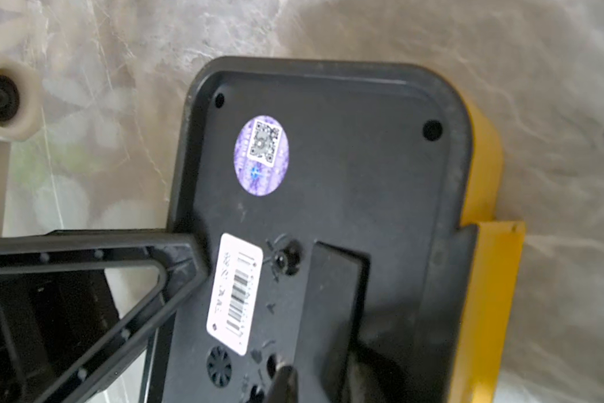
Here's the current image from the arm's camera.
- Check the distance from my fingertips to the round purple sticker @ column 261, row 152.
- 0.065 m
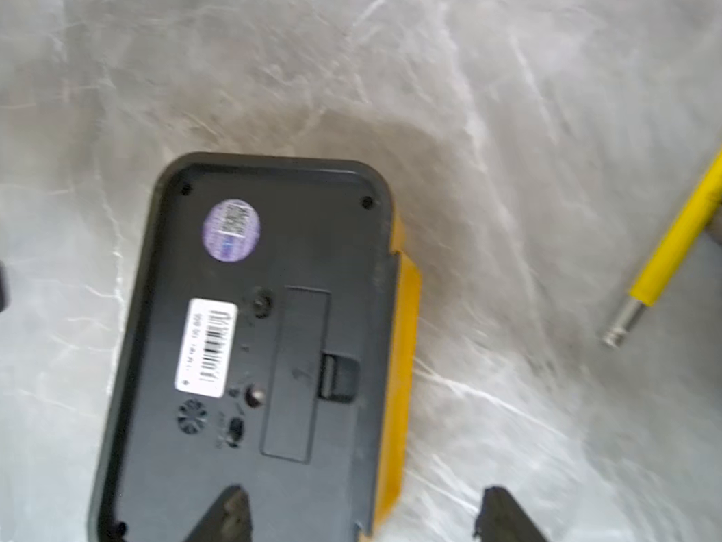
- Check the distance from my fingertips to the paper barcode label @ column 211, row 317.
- 0.103 m
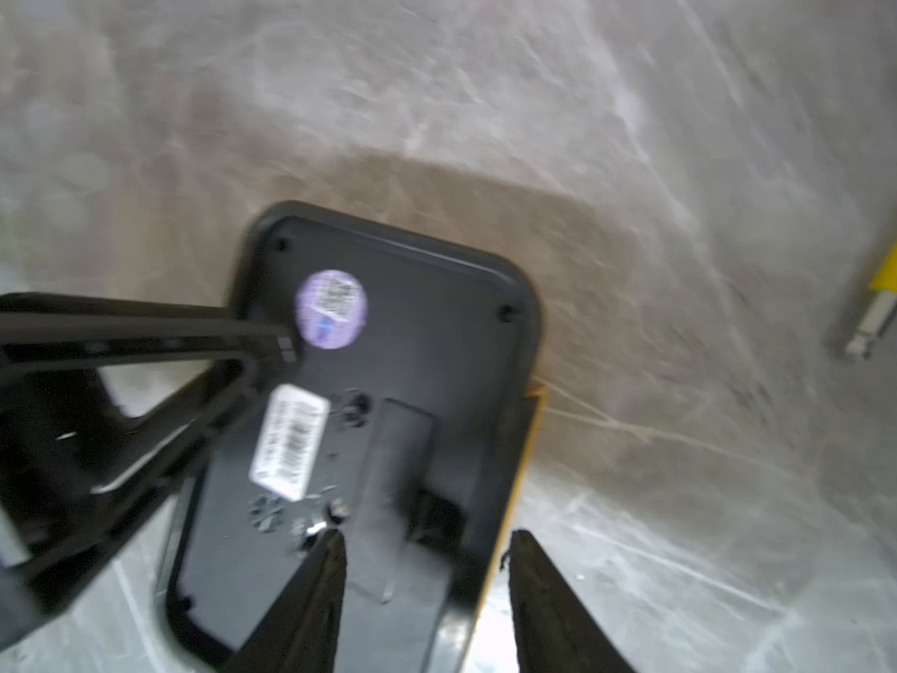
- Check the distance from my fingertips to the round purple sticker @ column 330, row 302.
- 0.072 m
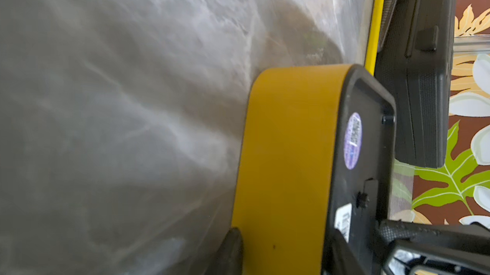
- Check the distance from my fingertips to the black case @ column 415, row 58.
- 0.215 m
